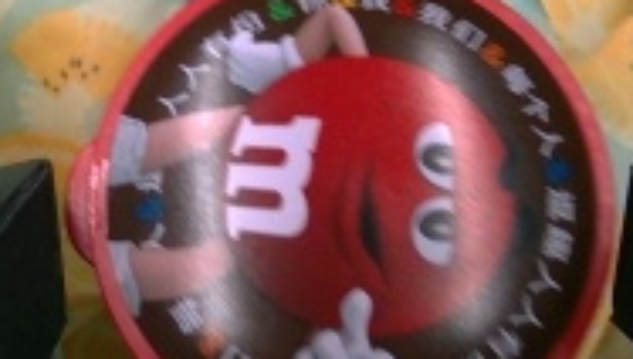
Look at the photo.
**Question:** Can you tell how far the red lid at [346, 204] is from the camera? A rough figure will do.
**Answer:** roughly 9 cm

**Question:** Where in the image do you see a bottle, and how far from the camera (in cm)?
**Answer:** not in view

